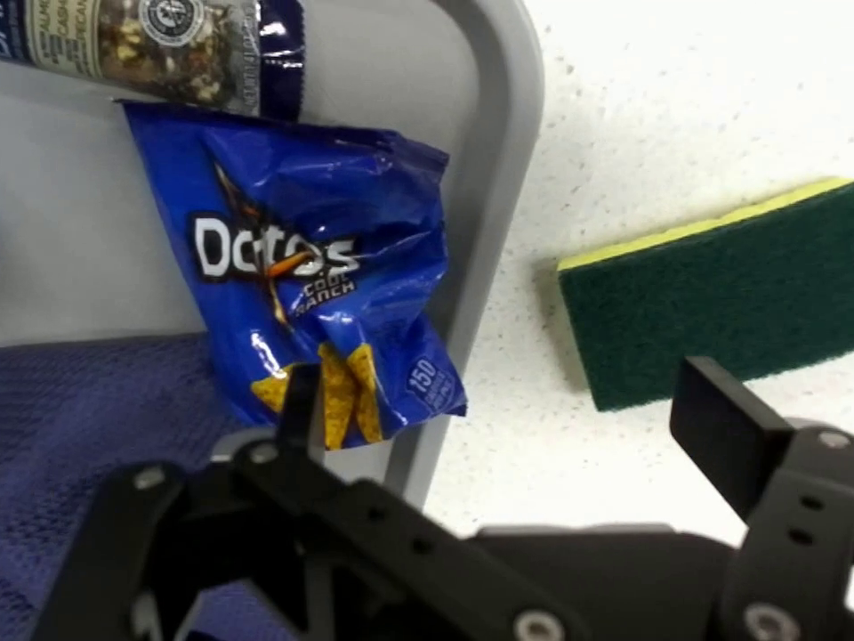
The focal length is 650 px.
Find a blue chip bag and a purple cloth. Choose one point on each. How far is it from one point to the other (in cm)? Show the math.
Blue chip bag: at (302, 206), depth ≈ 20.5 cm
Purple cloth: at (56, 412), depth ≈ 26.5 cm
Gap in the image plane ≈ 13.1 cm
Depth gap = 26.5 − 20.5 = 6.0 cm
Total distance = √(gap in the image plane² + depth gap²) = √(13.1² + 6.0²) = 14.4 cm
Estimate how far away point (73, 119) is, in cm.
24.9
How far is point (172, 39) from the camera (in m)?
0.21
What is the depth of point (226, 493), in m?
0.11
